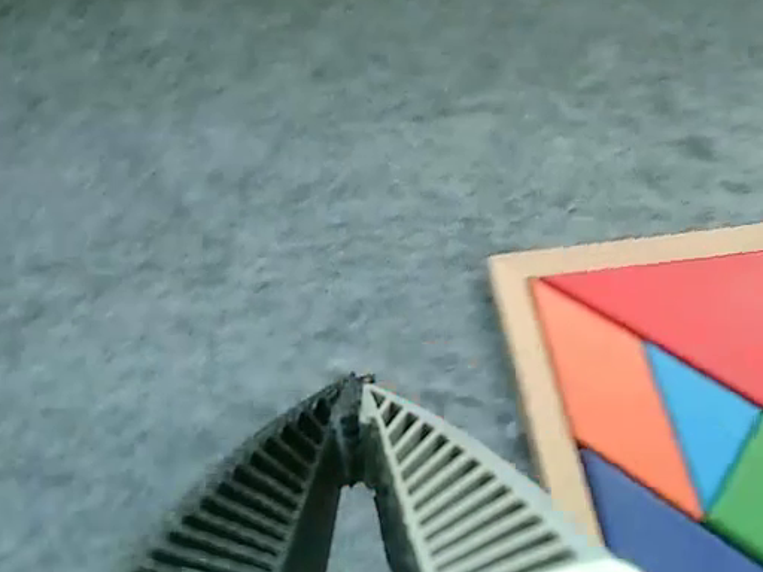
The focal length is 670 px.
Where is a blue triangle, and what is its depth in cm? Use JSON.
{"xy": [713, 419], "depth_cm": 16.8}
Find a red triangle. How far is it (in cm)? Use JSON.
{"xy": [735, 315], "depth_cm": 18.4}
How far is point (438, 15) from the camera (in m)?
0.265
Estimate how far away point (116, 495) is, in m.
0.170
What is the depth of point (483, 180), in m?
0.222
